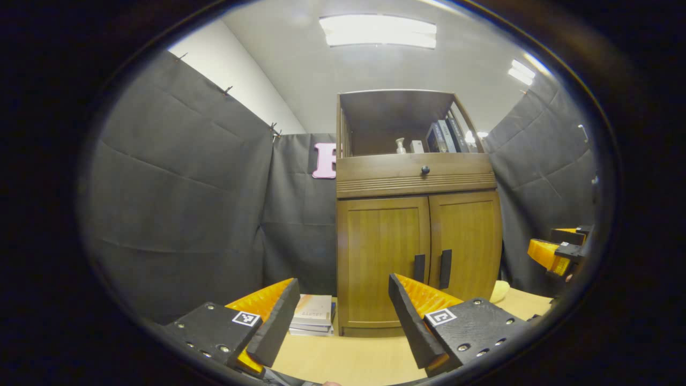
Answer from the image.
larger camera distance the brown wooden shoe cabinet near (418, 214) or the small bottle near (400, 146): the small bottle
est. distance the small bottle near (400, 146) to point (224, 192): 1015 millimetres
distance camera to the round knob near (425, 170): 496 millimetres
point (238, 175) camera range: 942 millimetres
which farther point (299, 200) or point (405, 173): point (299, 200)
